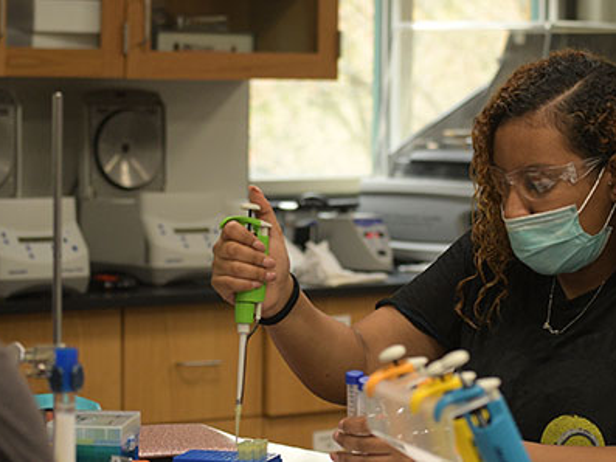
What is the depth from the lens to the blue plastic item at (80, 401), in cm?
197.5
